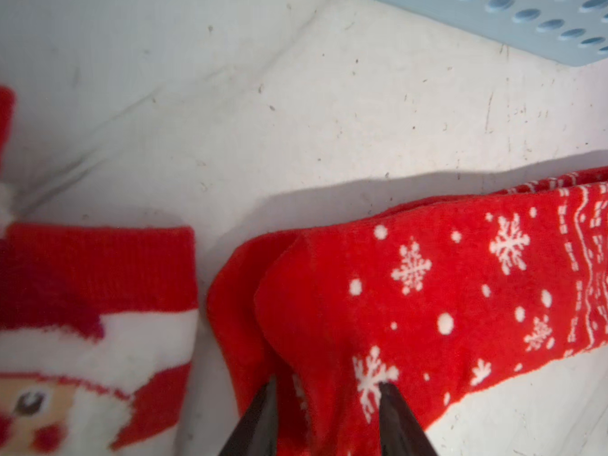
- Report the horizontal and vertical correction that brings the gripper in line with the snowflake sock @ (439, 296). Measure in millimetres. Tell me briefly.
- You'd go 37 millimetres right and 21 millimetres up.
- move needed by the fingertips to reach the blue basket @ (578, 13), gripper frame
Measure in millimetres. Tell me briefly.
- Roughly 93 millimetres right, 104 millimetres up and 74 millimetres forward.
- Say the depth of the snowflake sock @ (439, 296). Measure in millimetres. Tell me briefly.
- I'd say 104 millimetres.
